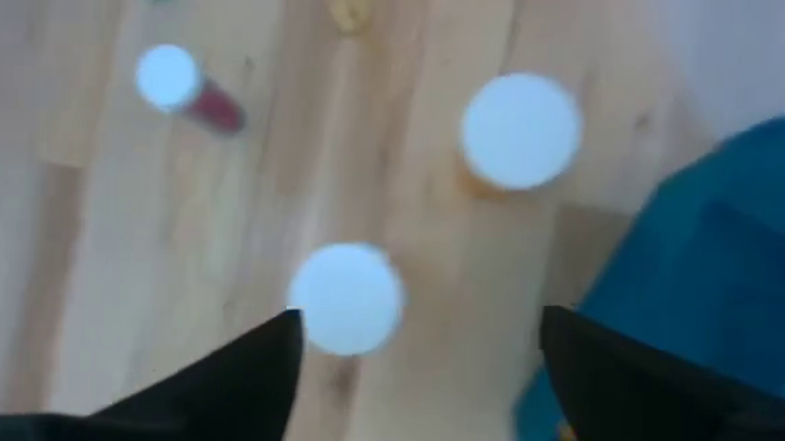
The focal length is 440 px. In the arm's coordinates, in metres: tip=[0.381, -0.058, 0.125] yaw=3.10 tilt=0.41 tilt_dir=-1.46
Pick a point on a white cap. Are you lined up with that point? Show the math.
White cap: at (346, 296)
Where the gripper would land: (413, 298)
Error right in the image ≈ -0.027 m
Error up in the image ≈ 0.004 m
Image right, in the arm's axes = (cos(yaw), sin(yaw)) = (cos(3.10), sin(3.10)) = (-0.999, 0.042)
Image up, in the arm's axes = (-sin(yaw), cos(yaw)) = (-0.042, -0.999)
Move = error right · image right + error up · image up = -0.027 · (-0.999, 0.042) + 0.004 · (-0.042, -0.999) = (0.027, -0.005) m
Target = tip + move = (0.381, -0.058) + (0.027, -0.005) = (0.408, -0.063) m
Distance to move = √(0.027² + (-0.005)²) = 0.027 m
Lined up (within 0.02 m)? 0.027 ≥ 0.02, so no
